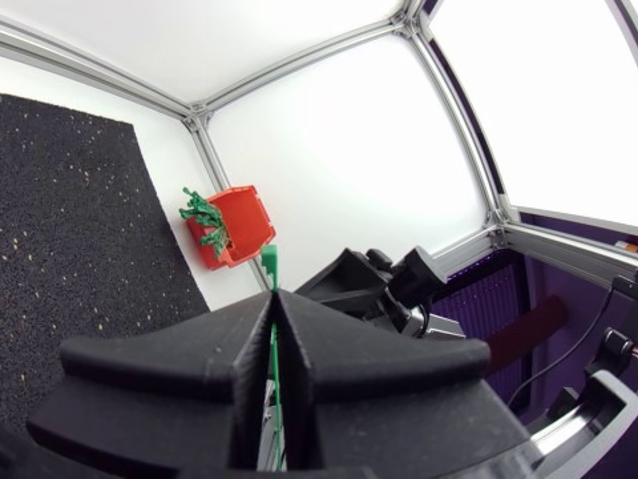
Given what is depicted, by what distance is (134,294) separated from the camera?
33.9 cm

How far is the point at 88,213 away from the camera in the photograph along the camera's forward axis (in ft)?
0.97

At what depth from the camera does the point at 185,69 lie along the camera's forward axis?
58.5 centimetres

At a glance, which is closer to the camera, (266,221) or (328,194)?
(266,221)

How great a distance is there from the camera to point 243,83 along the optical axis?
0.78 meters

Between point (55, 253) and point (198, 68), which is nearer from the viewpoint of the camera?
point (55, 253)

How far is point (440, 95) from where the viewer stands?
808 millimetres

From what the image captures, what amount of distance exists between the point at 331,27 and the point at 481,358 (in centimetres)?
89.2

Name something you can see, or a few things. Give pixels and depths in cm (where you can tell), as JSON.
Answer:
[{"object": "red box", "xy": [239, 226], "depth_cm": 76.0}, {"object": "tie", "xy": [274, 268]}]

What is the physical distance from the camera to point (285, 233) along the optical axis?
2.936ft

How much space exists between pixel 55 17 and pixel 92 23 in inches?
2.85

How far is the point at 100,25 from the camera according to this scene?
295 mm

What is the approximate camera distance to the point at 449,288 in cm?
267.3

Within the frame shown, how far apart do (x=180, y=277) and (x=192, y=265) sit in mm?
82

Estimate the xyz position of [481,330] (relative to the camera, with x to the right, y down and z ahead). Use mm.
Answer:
(1693, 942, 2680)

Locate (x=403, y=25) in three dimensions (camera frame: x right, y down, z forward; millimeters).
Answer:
(291, -645, 740)

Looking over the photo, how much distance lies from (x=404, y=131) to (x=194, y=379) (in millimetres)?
907

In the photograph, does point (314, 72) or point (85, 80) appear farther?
point (314, 72)
